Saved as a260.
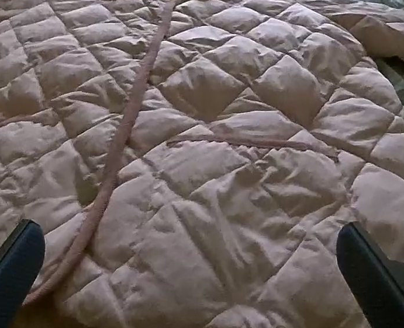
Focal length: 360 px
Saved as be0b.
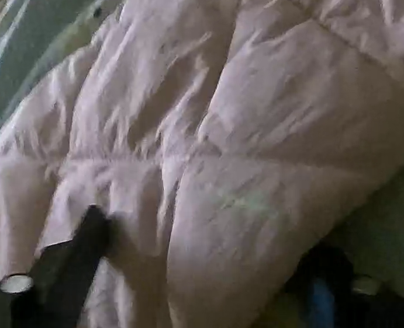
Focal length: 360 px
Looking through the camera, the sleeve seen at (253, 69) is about 4.0 inches away.
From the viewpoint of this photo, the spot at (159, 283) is 4.0 inches away.
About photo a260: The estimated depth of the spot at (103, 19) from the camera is 18.0 inches.
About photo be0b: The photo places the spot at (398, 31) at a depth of 3.5 inches.
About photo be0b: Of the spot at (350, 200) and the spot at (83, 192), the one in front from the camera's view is the spot at (350, 200).
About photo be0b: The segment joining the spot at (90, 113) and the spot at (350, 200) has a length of 4.0 inches.
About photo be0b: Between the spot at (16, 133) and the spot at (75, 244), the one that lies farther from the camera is the spot at (16, 133).
